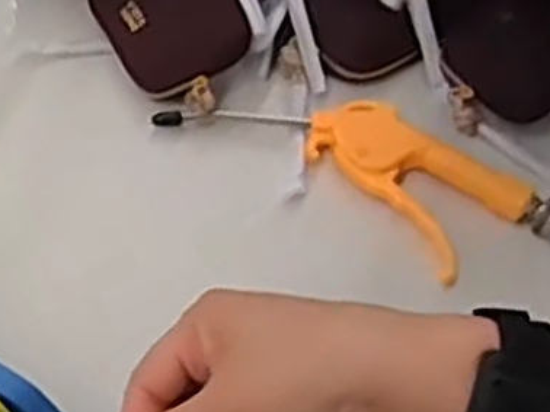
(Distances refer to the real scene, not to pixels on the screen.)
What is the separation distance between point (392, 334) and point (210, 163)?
0.973ft

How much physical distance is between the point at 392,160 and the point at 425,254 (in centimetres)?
6.4

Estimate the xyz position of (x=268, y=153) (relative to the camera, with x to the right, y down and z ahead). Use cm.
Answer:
(-0.4, -3.2, 66.8)

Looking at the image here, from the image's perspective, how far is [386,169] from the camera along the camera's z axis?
65.7cm

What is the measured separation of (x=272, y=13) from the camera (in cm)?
71.5

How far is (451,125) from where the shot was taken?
0.706 m

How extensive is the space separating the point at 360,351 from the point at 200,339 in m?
0.069

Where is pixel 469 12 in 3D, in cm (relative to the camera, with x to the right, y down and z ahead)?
(12.4, -12.4, 70.6)

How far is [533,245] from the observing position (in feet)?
2.149

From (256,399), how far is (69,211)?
0.289 metres

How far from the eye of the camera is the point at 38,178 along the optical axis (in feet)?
2.115

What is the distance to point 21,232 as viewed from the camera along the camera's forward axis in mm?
642

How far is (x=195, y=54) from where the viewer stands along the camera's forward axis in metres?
0.684

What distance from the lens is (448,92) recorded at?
71.2cm

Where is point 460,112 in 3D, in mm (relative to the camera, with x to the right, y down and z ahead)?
(119, -60, 704)

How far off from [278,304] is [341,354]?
0.033m

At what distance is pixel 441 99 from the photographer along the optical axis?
710 millimetres

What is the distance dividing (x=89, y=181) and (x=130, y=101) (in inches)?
2.40
